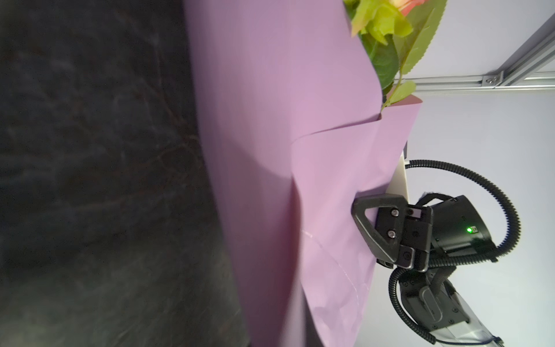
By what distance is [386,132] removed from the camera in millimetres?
178

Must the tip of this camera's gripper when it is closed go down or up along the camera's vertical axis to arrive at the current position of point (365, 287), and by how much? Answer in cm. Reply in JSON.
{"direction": "down", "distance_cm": 6.2}

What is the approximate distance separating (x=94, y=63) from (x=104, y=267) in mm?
82

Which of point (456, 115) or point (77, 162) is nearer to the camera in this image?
point (77, 162)

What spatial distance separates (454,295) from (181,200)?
35.7 centimetres

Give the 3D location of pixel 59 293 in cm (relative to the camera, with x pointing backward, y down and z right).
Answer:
(-7.7, 4.6, -8.8)

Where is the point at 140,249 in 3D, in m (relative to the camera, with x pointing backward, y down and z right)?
(-0.101, 0.038, -0.073)

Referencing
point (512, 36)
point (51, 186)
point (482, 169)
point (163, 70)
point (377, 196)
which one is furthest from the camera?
point (482, 169)

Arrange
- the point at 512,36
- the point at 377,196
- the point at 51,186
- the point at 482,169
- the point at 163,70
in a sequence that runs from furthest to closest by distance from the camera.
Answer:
the point at 482,169, the point at 512,36, the point at 377,196, the point at 163,70, the point at 51,186

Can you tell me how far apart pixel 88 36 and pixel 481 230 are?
0.36 m

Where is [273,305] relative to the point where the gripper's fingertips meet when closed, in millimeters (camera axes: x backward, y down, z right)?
(23, -5, -2)

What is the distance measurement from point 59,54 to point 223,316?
0.19m

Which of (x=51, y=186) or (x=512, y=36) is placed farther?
(x=512, y=36)

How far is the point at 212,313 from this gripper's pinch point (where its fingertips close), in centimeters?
10.1

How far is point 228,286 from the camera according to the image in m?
0.17

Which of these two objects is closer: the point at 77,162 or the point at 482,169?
the point at 77,162

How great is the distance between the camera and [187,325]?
13.4 cm

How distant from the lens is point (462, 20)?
0.38 m

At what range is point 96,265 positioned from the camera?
86 millimetres

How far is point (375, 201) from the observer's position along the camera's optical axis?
18.2 centimetres

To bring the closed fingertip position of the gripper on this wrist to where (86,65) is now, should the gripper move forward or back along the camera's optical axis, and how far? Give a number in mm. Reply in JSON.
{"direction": "back", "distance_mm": 19}

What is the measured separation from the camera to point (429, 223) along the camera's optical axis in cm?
20.4

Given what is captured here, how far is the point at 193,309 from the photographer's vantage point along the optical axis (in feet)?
0.45

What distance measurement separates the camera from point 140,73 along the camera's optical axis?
0.293 feet

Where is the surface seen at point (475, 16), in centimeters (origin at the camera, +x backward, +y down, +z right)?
(-37.0, -27.6, 37.0)

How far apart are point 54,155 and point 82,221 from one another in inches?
1.05

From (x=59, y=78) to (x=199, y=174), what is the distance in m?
0.07
